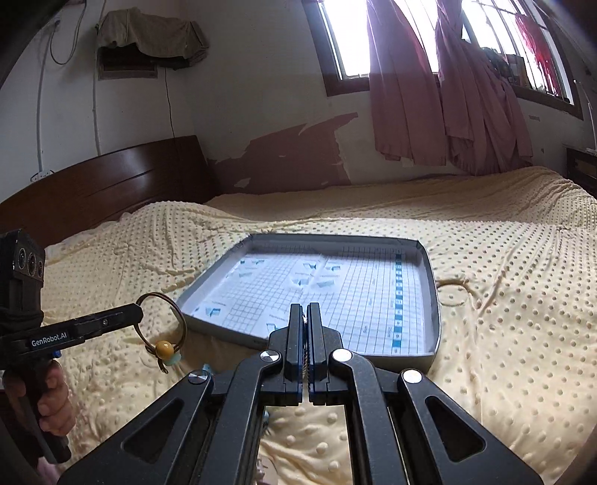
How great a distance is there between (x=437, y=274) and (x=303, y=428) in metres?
0.286

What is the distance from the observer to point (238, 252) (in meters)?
0.461

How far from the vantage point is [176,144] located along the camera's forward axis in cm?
109.1

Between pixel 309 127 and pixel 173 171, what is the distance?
78.6 centimetres

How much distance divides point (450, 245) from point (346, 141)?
0.892 metres

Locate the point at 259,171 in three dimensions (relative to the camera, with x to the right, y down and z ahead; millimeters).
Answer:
(-244, -484, 1308)

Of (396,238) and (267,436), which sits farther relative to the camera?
(396,238)

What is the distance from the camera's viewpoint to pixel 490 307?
220mm

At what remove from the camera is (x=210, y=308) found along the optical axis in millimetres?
331

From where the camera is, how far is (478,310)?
0.744 feet

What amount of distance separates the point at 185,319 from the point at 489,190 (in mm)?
1099

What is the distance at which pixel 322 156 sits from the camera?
3.759ft

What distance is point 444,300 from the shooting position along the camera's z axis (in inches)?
10.45

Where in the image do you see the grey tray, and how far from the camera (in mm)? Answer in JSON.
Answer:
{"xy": [433, 291], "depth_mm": 252}

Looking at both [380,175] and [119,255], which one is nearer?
[119,255]

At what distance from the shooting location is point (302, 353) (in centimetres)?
8.2

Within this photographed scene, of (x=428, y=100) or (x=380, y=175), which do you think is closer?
(x=428, y=100)

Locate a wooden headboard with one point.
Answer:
(105, 186)

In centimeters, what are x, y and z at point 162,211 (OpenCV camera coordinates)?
(-44.3, -13.1, 64.1)

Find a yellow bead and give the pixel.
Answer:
(164,349)
